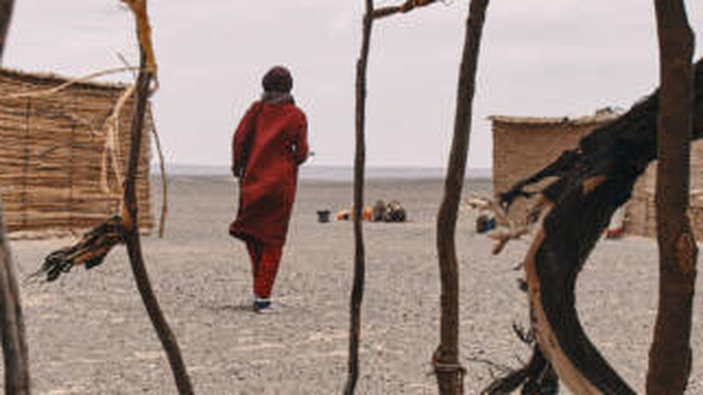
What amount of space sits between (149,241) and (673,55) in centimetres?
1055

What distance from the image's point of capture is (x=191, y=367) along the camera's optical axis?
5290mm

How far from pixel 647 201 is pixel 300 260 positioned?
6.32m

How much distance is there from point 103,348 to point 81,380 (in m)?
0.78

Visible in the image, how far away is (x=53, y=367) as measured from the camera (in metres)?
5.13

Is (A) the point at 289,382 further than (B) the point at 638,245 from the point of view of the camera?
No

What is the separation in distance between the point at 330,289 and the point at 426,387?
10.7 feet

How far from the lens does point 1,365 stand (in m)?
5.06

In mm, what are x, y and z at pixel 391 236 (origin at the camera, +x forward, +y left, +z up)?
(14114, -567, -564)

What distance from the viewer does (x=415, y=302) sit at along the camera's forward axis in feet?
25.6

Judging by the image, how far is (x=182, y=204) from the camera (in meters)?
25.2

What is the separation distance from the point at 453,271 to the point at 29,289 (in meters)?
5.04

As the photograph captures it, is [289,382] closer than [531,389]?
No

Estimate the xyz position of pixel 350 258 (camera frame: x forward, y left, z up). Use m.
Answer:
(10.81, 0.02, -0.68)

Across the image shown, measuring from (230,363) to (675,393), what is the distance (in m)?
3.34

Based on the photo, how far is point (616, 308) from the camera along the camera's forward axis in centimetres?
779

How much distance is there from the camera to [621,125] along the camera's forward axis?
312 centimetres

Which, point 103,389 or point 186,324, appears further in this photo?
point 186,324

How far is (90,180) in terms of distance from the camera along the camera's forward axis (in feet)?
38.2

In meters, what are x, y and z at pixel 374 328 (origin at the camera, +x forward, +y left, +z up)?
(6.68, -0.15, -0.89)

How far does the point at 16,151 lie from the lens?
34.7 ft

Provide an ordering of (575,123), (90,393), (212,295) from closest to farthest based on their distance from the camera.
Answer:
(90,393)
(212,295)
(575,123)

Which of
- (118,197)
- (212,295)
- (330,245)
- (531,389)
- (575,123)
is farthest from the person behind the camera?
(575,123)
